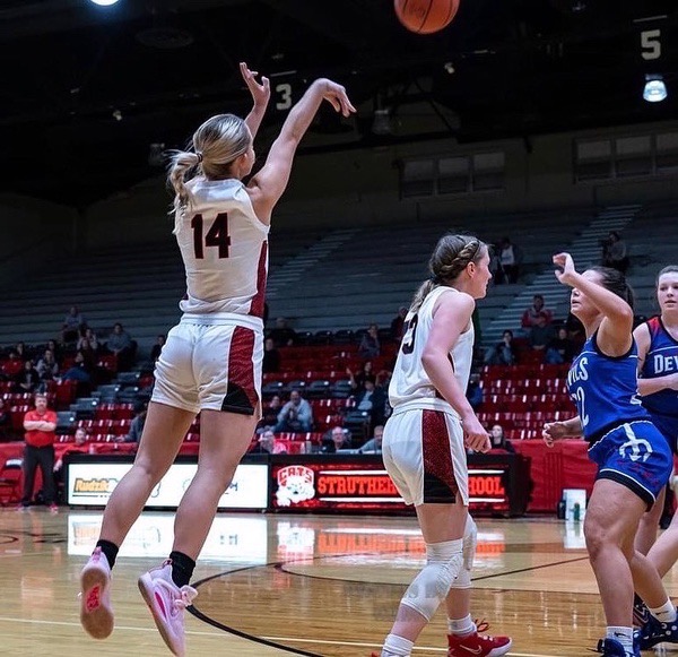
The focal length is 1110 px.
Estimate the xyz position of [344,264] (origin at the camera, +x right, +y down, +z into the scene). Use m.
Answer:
(0.12, -1.58, 27.08)

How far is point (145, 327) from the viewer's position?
2647 centimetres

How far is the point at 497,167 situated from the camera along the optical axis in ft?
90.9

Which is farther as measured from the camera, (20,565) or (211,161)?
(20,565)

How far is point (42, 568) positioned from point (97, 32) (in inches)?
595

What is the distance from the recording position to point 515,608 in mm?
6266

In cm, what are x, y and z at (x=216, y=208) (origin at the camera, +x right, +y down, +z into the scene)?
(-45, -44, 410)

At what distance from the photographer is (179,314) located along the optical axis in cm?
2700

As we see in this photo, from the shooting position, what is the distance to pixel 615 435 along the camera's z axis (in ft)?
14.9

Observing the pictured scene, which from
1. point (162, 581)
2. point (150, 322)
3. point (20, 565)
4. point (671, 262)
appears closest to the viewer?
point (162, 581)

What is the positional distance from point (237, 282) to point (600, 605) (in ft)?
11.4

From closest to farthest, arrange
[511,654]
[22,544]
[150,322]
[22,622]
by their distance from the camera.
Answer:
1. [511,654]
2. [22,622]
3. [22,544]
4. [150,322]

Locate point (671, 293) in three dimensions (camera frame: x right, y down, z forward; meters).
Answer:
(1.68, -0.18, 5.58)

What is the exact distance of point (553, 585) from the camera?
7.45 metres

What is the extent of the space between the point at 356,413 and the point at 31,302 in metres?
14.4

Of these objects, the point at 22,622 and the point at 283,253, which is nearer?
the point at 22,622

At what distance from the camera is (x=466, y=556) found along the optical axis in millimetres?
4676

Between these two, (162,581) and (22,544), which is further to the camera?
(22,544)

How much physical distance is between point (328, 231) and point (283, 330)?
729cm

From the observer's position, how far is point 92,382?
906 inches

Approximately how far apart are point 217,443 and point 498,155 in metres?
24.5

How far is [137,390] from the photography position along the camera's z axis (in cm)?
2162

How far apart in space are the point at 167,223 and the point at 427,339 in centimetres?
2776
